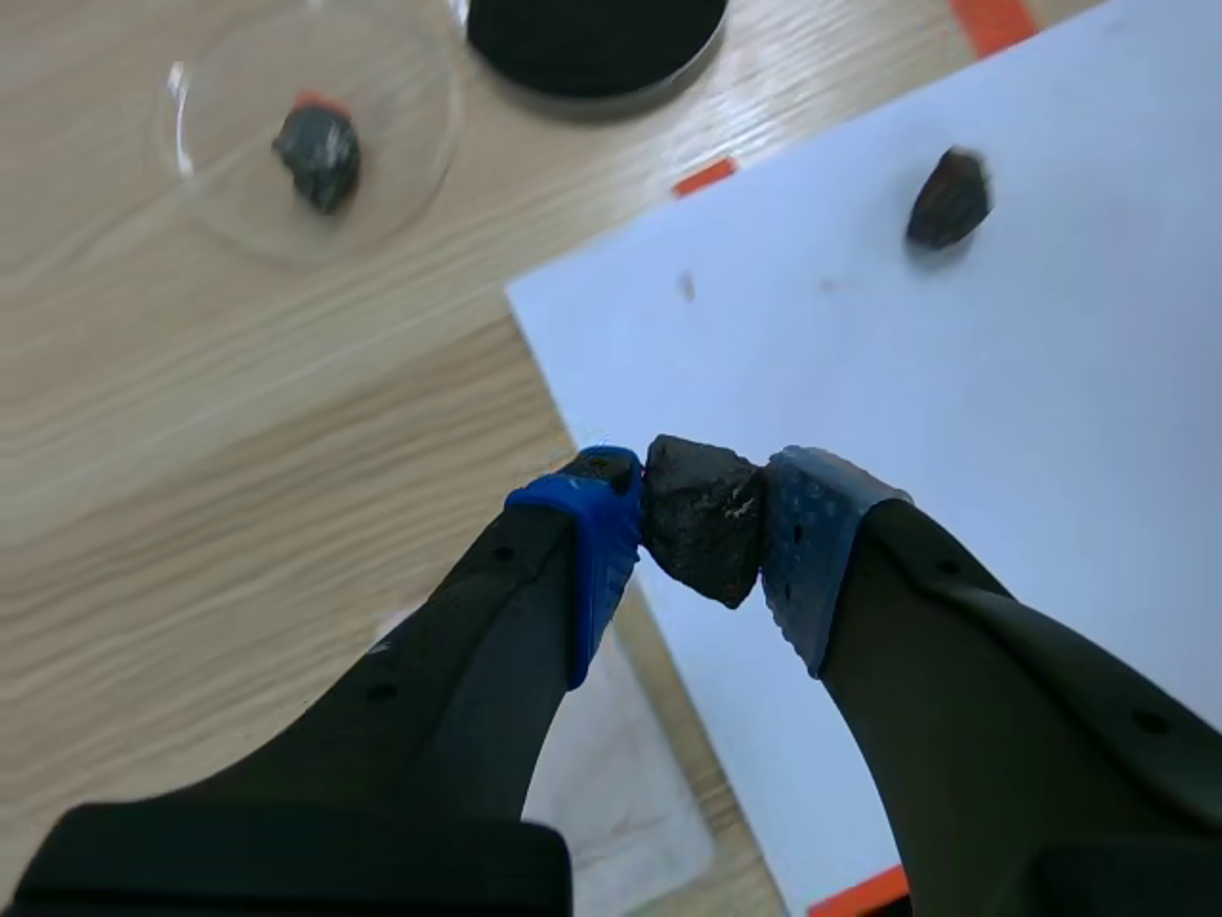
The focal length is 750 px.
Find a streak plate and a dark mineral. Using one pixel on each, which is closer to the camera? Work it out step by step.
Streak plate: at (615, 788), depth ≈ 20.3 cm
Dark mineral: at (697, 512), depth ≈ 14.2 cm
Comparison: 14.2 < 20.3
Answer: dark mineral
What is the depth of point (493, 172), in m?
0.226
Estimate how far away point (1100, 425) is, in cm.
21.3
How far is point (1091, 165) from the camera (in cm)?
21.7
